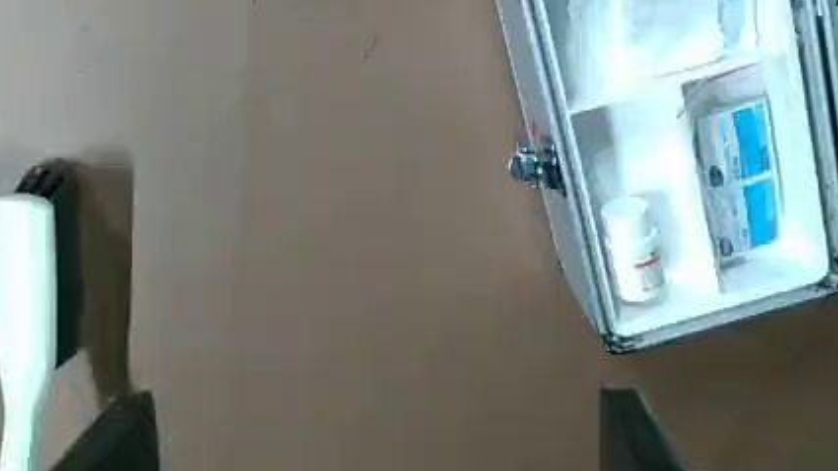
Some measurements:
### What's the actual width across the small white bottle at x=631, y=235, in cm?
The small white bottle at x=631, y=235: about 3.1 cm.

